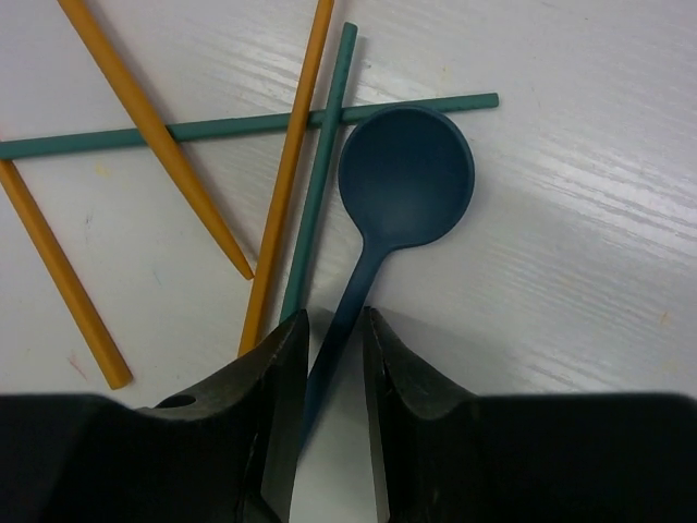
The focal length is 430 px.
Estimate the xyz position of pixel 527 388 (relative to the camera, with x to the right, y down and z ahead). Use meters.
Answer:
(0.059, 0.041, 0.142)

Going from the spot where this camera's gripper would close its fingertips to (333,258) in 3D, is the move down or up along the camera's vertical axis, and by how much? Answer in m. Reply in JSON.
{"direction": "up", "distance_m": 0.021}

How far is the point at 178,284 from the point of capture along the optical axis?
16.3 cm

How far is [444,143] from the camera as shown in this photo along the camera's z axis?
0.124 m

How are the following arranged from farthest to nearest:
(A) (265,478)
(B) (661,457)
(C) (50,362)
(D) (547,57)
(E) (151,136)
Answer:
(C) (50,362) → (E) (151,136) → (D) (547,57) → (A) (265,478) → (B) (661,457)

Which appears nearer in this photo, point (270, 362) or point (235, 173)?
point (270, 362)

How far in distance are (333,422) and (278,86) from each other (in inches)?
4.72

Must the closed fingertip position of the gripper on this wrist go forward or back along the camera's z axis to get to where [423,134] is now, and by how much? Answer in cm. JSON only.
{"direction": "back", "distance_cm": 2.4}

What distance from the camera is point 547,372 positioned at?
0.140 meters

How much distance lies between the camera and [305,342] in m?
0.140

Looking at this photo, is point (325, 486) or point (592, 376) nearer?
point (592, 376)

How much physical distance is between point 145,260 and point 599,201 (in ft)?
0.520

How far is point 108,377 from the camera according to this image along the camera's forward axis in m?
0.173

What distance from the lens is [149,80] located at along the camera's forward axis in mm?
150

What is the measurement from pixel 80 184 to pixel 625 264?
0.635 feet

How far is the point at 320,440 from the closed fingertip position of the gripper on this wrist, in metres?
0.049

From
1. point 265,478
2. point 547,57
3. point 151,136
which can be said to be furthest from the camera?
point 151,136

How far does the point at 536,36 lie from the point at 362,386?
0.124 m

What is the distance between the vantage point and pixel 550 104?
4.95 inches

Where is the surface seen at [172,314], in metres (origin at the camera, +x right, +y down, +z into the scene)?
(-0.069, 0.019, 0.166)

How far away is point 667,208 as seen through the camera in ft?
0.407

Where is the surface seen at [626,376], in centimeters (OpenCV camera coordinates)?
(8.7, 3.5, 13.5)

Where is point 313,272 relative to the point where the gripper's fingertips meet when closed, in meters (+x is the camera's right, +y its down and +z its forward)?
(-0.008, -0.016, 0.001)

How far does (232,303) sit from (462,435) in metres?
0.134

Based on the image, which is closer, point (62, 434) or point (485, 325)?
point (62, 434)

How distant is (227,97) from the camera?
0.479 ft

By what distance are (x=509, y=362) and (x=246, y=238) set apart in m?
0.099
